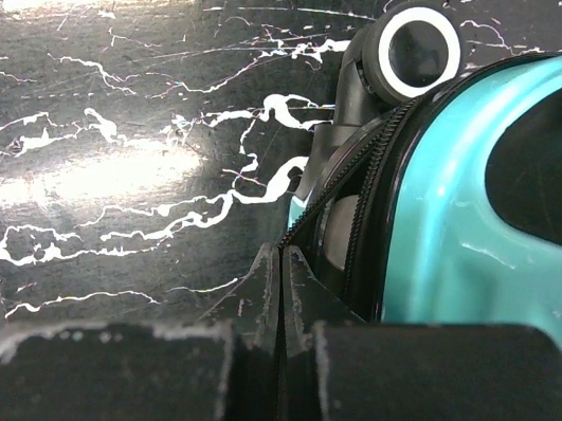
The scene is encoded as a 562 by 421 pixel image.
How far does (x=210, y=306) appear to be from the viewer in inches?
10.47

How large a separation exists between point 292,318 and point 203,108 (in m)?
0.189

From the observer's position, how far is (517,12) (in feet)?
0.861

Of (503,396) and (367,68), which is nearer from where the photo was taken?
(503,396)

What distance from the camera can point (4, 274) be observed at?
0.245 meters

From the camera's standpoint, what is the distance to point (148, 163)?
24.6 centimetres

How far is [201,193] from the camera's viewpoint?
253 mm

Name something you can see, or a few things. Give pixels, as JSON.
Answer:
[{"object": "zipper", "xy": [363, 170]}]

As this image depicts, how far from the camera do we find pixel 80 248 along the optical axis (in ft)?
0.816

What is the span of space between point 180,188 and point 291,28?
11.7 cm

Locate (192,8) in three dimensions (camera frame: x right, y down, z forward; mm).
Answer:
(-51, -116, 235)

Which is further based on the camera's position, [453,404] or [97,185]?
[97,185]

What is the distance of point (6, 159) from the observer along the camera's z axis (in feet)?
0.770

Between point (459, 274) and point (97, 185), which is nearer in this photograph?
point (459, 274)

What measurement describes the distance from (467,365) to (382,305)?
0.105 m

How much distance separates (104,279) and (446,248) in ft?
0.671

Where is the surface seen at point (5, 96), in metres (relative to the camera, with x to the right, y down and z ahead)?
(-0.153, -0.063, 0.229)

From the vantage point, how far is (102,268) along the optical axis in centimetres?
25.3
